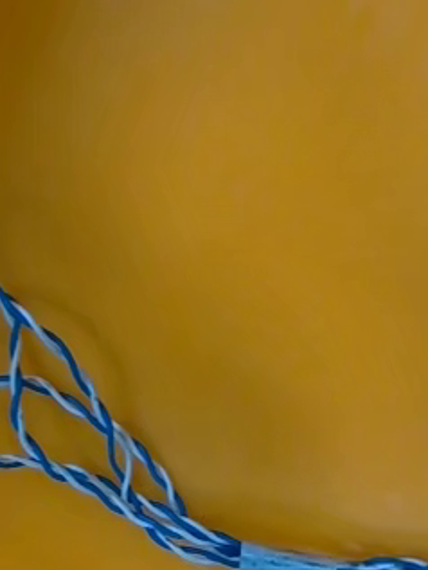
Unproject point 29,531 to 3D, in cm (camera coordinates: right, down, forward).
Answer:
(-3.9, 5.3, 15.6)

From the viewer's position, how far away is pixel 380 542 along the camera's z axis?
14.3 cm

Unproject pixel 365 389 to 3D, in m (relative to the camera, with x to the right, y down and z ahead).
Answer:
(0.029, 0.020, 0.134)

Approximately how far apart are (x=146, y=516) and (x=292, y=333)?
0.050 meters

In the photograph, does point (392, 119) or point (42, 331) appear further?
point (42, 331)

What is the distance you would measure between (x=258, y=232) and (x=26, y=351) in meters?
0.052

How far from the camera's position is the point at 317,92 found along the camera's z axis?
0.120m

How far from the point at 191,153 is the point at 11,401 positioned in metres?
0.062

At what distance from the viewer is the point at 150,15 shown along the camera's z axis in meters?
0.122

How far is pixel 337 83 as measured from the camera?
12.0 centimetres

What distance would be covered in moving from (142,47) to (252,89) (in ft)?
0.066

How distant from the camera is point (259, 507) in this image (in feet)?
0.476

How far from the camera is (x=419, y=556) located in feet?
0.467

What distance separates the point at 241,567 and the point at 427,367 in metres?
0.056

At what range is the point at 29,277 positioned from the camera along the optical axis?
0.139m

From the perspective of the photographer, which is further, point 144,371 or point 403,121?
point 144,371

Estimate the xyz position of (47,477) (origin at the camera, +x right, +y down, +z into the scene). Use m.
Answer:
(-0.034, 0.040, 0.151)

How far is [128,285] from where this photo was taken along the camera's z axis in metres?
0.136

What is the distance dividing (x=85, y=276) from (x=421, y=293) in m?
0.063

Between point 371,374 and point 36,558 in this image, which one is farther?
point 36,558

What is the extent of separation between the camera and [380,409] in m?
0.135
